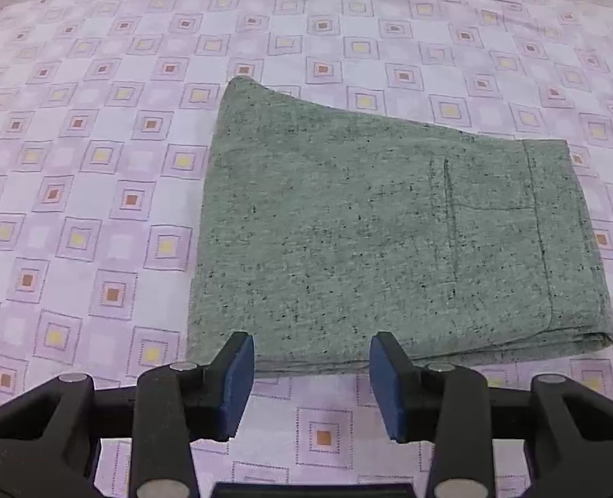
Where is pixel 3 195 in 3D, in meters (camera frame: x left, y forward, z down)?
(0.275, 0.397, -0.046)

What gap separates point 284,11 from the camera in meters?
0.518

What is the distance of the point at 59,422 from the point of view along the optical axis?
0.079 m

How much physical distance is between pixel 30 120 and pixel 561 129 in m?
0.520

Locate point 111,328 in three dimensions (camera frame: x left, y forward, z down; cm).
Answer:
(13.4, 32.6, 5.5)

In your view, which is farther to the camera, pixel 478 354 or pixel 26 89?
pixel 26 89

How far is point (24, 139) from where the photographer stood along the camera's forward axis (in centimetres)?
43.0

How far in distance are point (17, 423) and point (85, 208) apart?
33.7cm

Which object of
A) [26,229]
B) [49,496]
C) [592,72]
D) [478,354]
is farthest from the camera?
[592,72]

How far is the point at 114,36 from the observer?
50.6 cm

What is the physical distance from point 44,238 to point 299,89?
0.261 metres

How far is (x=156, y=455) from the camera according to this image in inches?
2.80

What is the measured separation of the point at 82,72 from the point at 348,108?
0.936 ft

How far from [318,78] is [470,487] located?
0.442 metres

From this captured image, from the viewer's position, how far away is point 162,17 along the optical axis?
518mm

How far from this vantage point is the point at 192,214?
0.374 m

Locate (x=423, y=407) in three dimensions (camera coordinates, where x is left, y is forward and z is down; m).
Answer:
(-0.024, 0.099, 0.033)

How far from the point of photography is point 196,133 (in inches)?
16.46

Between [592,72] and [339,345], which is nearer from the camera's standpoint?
[339,345]

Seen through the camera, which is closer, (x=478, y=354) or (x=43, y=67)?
(x=478, y=354)

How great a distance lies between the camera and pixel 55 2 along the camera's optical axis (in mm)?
556

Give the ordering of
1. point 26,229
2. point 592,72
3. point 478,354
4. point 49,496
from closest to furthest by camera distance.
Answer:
point 49,496 < point 478,354 < point 26,229 < point 592,72

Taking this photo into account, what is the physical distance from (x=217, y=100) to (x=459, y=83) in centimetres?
23.0
